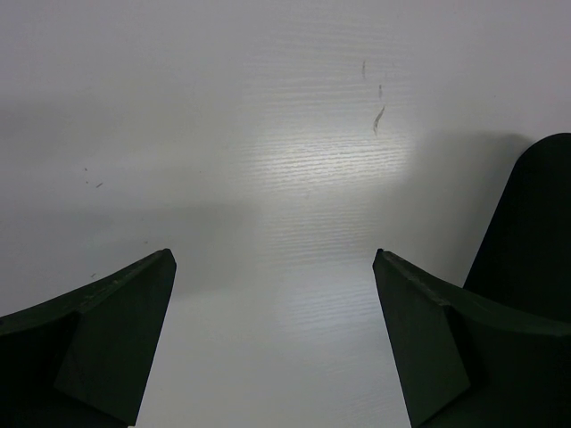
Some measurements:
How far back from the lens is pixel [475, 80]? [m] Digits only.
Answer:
0.30
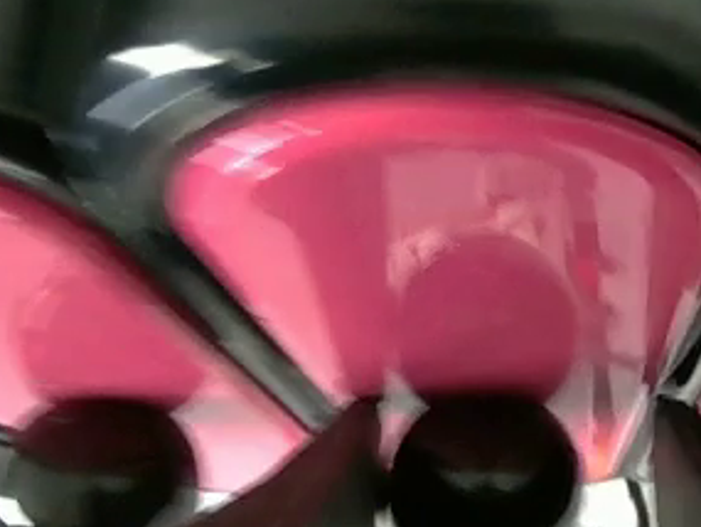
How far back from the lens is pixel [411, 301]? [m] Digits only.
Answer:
0.10
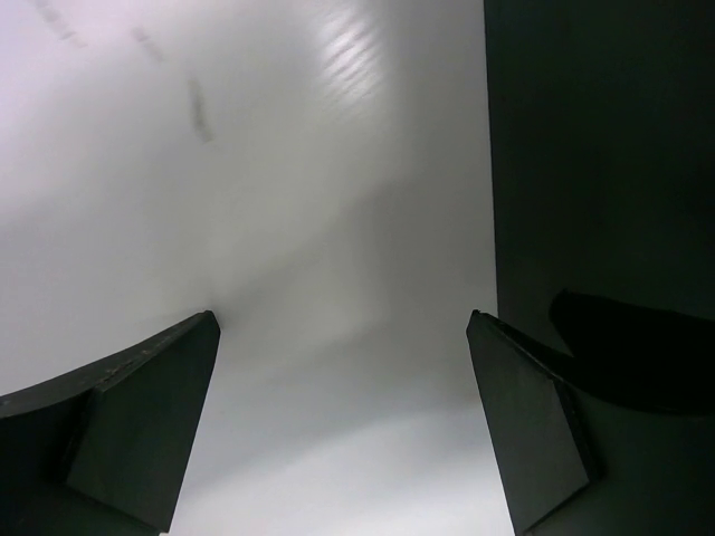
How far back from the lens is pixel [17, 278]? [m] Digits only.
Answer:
0.13
